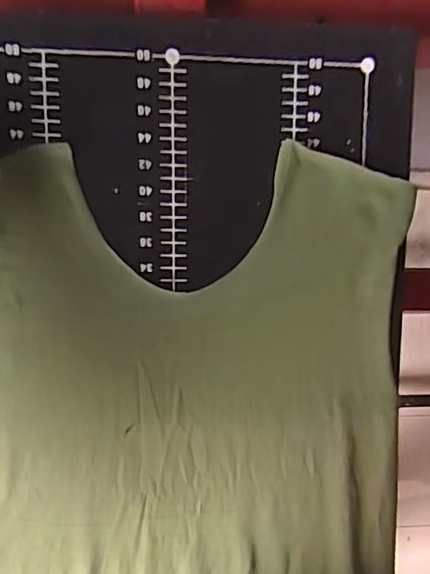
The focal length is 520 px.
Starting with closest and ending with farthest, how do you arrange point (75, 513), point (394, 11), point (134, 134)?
point (75, 513)
point (134, 134)
point (394, 11)

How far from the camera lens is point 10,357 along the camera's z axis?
41.1cm

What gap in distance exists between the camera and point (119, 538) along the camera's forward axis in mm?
411

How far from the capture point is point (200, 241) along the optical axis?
17.78 inches

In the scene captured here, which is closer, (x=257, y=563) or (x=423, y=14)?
(x=257, y=563)

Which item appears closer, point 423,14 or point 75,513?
point 75,513

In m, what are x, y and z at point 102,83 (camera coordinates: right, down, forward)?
(-0.090, -0.151, 0.449)

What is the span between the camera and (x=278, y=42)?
0.48m

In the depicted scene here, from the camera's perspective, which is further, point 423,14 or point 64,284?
point 423,14

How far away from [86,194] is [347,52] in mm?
242

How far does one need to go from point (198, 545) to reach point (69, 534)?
114mm

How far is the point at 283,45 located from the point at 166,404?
0.996 ft

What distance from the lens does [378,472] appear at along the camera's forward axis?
1.500ft

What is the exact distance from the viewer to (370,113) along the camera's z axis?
493mm

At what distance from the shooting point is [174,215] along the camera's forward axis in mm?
452

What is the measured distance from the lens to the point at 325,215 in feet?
1.54

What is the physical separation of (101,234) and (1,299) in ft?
0.32

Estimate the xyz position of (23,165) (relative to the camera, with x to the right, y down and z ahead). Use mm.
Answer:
(-152, -91, 432)

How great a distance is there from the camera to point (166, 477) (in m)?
0.42

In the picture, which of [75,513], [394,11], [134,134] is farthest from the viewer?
[394,11]

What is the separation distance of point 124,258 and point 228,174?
10.8cm

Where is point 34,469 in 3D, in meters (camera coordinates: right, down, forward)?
(-0.153, 0.152, 0.407)

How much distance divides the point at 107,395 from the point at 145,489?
8.8 centimetres
